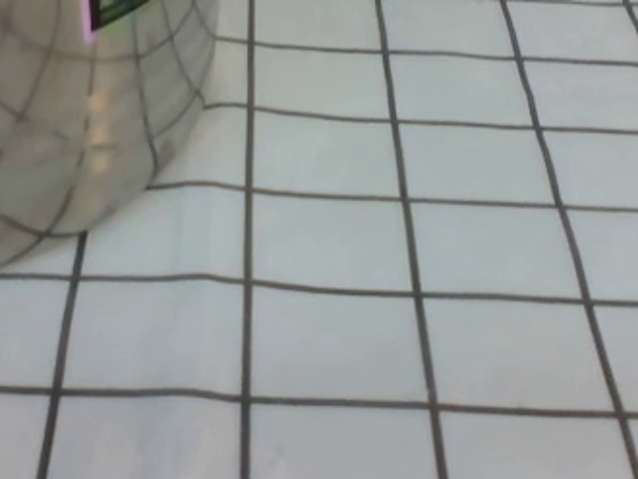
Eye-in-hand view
<question>Quick one: pixel <285, 381> nearer the lens than pixel <258, 45>?</question>
<answer>yes</answer>
<question>How much distance separates the camera from pixel <14, 317>? A rough figure will do. Say it as you would aloud.</question>
<answer>three hundred two millimetres</answer>
<question>quick q: pixel <633, 176> under 200 millimetres from the cam?</question>
<answer>no</answer>
<question>Is pixel <273, 72> less than 200 millimetres from the camera?</question>
<answer>no</answer>
<question>Find the distance between pixel <163, 393> and the camera. A rough figure will do. Say it as you would aloud.</question>
<answer>two hundred ninety-two millimetres</answer>
